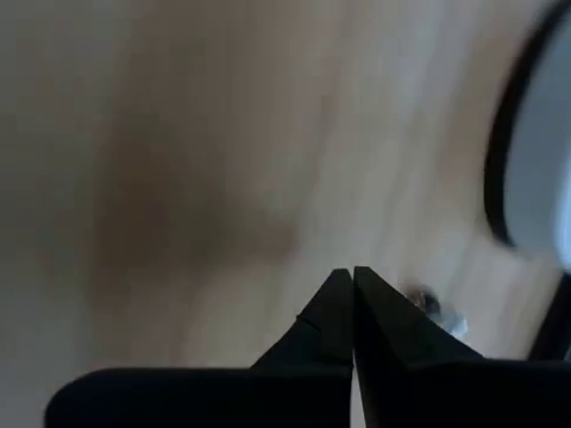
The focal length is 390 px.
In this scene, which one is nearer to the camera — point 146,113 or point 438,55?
point 146,113

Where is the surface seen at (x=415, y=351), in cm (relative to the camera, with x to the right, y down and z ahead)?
(2.1, 2.2, 6.0)

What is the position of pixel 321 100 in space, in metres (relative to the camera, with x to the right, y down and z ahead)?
(0.010, -0.031, 0.105)

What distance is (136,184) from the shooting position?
8.6 cm

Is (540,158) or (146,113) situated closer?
(146,113)

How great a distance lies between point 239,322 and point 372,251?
0.053 meters

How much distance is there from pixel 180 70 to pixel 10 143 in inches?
1.36

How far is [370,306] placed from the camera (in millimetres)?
78

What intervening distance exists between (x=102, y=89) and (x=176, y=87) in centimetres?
1.5

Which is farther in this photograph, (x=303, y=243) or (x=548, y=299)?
(x=548, y=299)

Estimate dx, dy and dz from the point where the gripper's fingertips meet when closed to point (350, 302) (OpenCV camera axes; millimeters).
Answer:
(-3, 0, -28)

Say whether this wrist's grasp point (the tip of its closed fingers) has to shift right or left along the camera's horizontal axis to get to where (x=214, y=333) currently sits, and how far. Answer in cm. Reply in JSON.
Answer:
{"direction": "left", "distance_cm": 3.6}

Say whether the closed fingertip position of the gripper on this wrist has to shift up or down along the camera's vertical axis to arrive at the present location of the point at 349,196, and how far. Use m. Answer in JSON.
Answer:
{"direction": "up", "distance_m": 0.024}

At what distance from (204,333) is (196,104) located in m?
0.061

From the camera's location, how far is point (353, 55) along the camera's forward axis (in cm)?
10.5

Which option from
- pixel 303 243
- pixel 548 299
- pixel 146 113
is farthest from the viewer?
pixel 548 299

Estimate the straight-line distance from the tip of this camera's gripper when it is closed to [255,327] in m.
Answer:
0.031

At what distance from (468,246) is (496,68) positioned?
0.075m

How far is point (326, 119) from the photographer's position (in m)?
0.108

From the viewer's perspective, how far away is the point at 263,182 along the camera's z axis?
0.103 m

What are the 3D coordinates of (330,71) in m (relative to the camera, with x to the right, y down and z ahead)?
(0.012, -0.038, 0.103)

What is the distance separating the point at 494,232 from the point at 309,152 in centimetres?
11.7

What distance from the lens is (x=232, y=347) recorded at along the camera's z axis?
116 millimetres

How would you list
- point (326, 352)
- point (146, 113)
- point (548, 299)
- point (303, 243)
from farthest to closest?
point (548, 299)
point (303, 243)
point (146, 113)
point (326, 352)

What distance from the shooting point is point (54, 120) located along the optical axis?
75mm

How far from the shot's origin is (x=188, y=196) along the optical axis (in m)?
0.094

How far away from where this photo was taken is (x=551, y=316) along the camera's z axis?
250 millimetres
